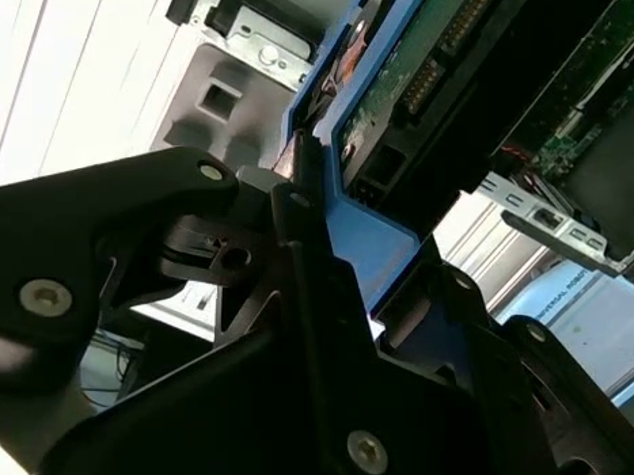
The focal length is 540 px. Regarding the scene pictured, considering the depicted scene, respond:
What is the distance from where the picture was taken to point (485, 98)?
127 millimetres

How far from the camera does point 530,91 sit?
0.126m

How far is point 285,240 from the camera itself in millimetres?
105

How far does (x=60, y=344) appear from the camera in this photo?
0.220 ft

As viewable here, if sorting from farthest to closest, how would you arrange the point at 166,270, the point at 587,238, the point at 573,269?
the point at 573,269 > the point at 587,238 > the point at 166,270

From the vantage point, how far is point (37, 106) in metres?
0.475

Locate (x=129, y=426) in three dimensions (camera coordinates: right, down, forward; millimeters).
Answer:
(-22, 22, 64)

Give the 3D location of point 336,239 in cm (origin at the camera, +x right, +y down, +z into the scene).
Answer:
(0.5, 0.0, 13.6)

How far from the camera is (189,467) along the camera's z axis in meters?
0.063

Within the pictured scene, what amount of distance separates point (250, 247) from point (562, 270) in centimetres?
49.0

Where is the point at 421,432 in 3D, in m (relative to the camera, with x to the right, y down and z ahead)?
(0.016, 0.029, 0.081)

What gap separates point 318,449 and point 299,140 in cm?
11.5

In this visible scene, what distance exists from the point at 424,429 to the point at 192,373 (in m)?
0.036

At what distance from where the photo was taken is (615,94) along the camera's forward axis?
45.6 centimetres

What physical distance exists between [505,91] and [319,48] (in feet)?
0.606

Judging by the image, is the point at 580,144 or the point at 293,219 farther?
the point at 580,144

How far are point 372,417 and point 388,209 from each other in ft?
0.253

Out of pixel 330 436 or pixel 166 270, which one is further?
pixel 166 270

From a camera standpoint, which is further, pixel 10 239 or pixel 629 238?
pixel 629 238

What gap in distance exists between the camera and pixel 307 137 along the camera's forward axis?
6.57 inches

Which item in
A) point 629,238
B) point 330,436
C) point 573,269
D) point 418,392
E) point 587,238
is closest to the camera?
point 330,436

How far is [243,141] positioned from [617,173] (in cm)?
31.6

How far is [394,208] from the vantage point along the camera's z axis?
5.61 inches
